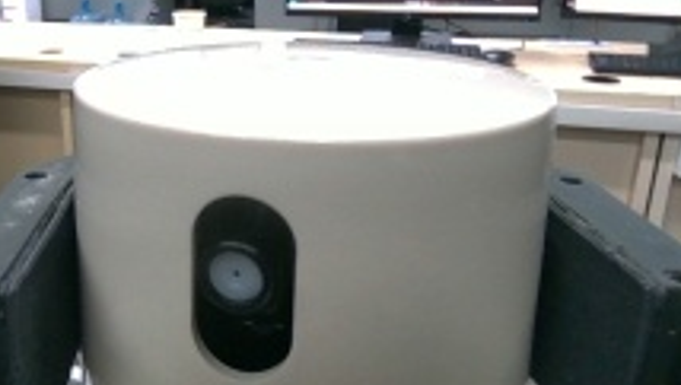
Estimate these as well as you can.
distance between the point at x=491, y=211 and the point at x=125, y=128 (millimetres): 37
estimated 3D distance, the point at x=278, y=291 to the cylinder at x=313, y=300 (millimetres): 3
distance the point at x=673, y=284 to the point at x=380, y=262 (millimetres): 30
the cylinder at x=313, y=300 camera distance (millimetres): 67
